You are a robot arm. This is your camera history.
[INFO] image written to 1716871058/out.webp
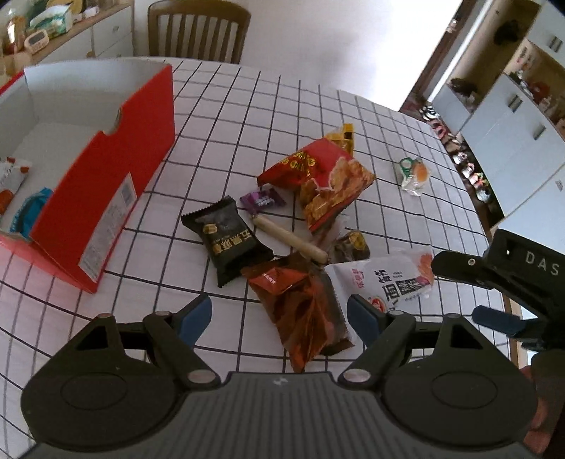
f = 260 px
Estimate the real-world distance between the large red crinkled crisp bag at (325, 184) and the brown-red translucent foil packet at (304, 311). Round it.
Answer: approx 12 centimetres
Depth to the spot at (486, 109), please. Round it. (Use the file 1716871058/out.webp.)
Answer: It's about 151 centimetres away.
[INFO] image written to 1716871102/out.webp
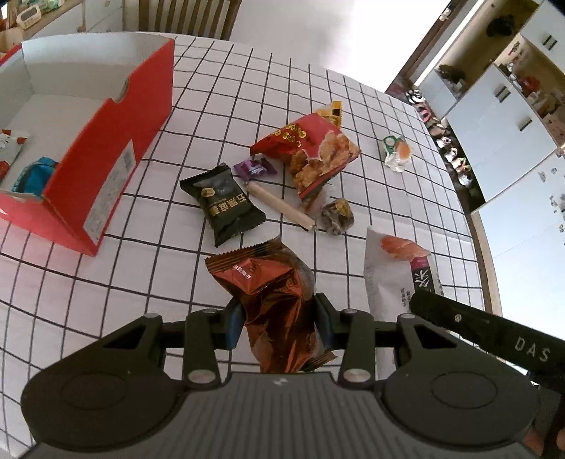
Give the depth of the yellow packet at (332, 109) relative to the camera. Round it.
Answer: Looks like 31 centimetres.
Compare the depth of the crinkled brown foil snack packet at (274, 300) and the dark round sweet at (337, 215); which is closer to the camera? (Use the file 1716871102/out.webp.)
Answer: The crinkled brown foil snack packet, by the look of it.
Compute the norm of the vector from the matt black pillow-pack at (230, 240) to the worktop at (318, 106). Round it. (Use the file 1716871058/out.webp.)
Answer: Just about 30 centimetres.
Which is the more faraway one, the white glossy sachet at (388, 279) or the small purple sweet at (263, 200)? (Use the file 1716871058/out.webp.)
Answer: My answer is the small purple sweet.
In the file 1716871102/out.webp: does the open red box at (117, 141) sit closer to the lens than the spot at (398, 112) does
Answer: yes
